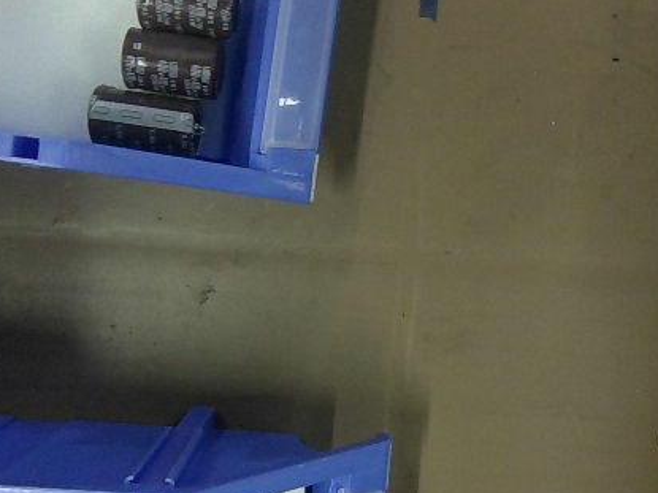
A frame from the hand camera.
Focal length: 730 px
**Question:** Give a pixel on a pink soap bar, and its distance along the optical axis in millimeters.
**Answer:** I can't spot any pink soap bar.

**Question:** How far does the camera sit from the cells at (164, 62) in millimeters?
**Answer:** 379 mm.

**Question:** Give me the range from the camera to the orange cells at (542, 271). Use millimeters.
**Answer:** I can't tell, because I don't see any orange cells.

